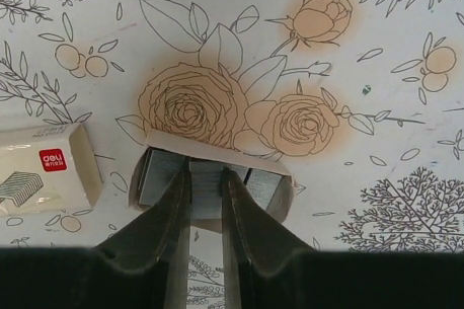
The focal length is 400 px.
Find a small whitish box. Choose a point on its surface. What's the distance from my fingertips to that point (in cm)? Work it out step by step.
Where the fingertips would meet: at (207, 180), depth ≈ 14.9 cm
Small whitish box: at (15, 172), depth ≈ 14.2 cm
Forward = object depth − fingertip depth = 14.2 − 14.9 = -0.7 cm
Right of the fingertips ≈ -6.9 cm
Down from the fingertips ≈ -0.3 cm
Total distance = √(forward² + right² + down²) = √((-0.7)² + (-6.9)² + (-0.3)²) = 6.9 cm
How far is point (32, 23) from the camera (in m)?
0.135
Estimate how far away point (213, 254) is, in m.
0.180
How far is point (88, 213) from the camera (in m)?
0.172
